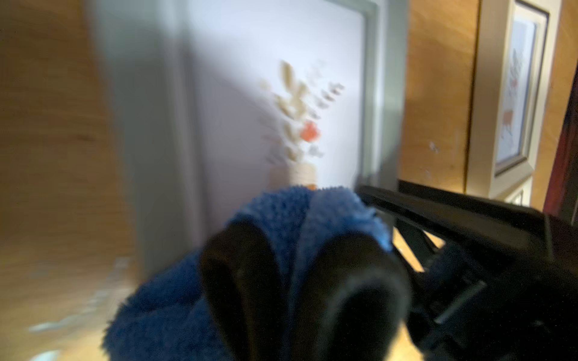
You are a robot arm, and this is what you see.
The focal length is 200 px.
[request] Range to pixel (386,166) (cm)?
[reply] 14.6 centimetres
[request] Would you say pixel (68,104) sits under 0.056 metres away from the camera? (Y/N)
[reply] N
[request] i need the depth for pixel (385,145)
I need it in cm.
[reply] 14.3 centimetres
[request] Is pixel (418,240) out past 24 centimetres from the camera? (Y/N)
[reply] N
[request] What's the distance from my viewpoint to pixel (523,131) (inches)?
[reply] 10.4 inches
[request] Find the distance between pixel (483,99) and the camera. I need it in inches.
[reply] 7.8 inches
